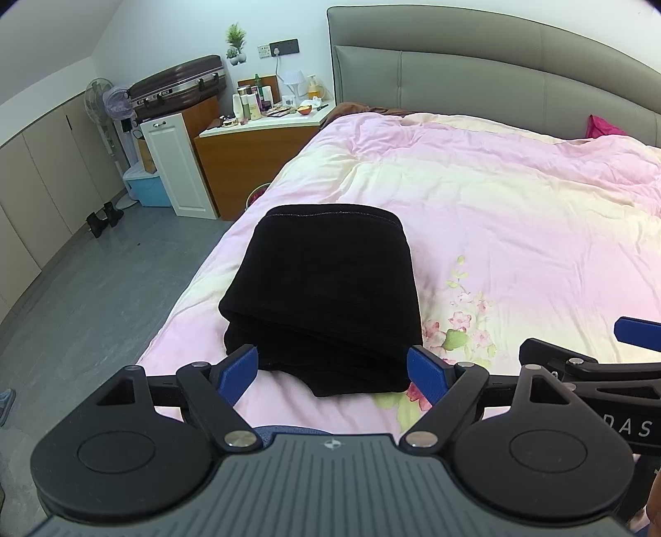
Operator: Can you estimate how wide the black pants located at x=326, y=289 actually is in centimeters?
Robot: 23
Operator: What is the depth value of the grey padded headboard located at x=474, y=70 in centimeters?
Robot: 93
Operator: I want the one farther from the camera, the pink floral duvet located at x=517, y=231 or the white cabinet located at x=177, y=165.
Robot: white cabinet
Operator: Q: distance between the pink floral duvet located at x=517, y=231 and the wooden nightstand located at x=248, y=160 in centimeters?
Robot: 136
